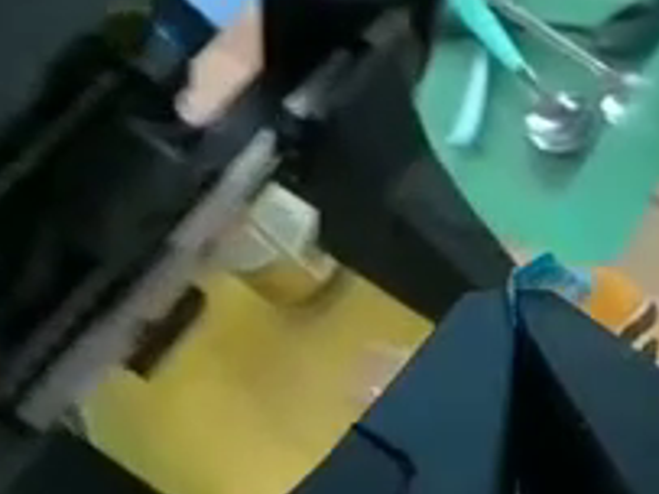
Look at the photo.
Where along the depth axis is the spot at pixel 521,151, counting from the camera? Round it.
60 centimeters

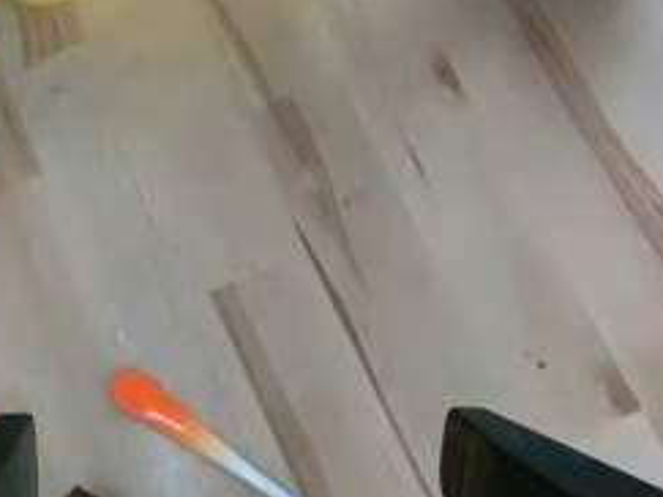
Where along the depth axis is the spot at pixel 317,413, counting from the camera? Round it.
35 centimeters

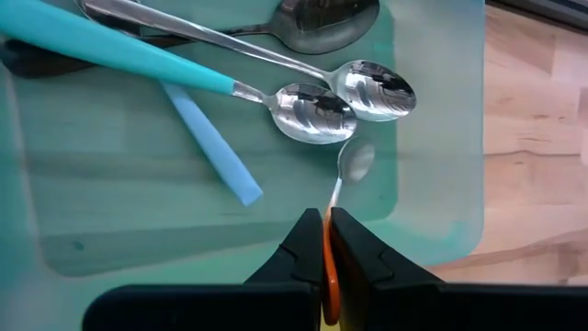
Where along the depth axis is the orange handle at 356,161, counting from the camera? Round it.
21 centimeters

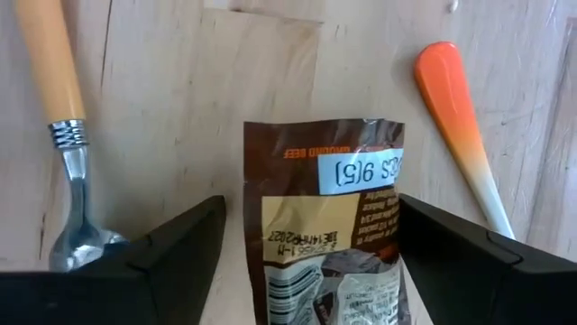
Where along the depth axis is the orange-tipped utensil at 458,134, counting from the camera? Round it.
10 centimeters

